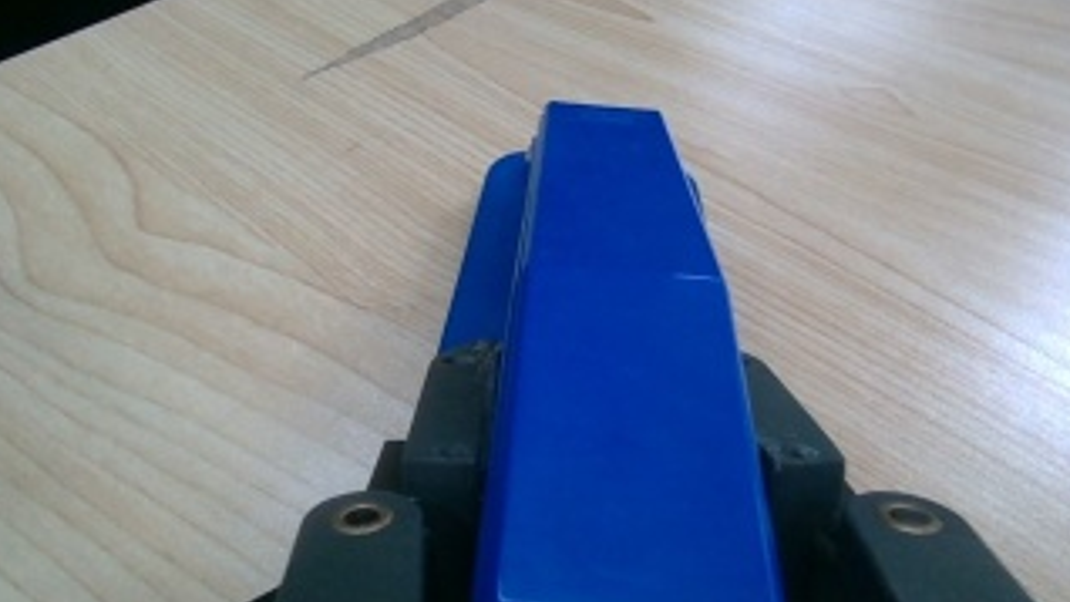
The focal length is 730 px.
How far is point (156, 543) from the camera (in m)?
0.119
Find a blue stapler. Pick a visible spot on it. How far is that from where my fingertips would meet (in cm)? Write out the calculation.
Where the fingertips would meet: pixel (591, 408), depth ≈ 11.2 cm
Blue stapler: pixel (614, 401), depth ≈ 7.8 cm
Ahead = object depth - fingertip depth = 7.8 - 11.2 = -3.4 cm
Right of the fingertips ≈ 0.0 cm
Down from the fingertips ≈ -0.3 cm
Straight-line distance = √(ahead² + right² + down²) = √((-3.4)² + 0.0² + (-0.3)²) = 3.4 cm
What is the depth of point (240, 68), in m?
0.207
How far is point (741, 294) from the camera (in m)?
0.157
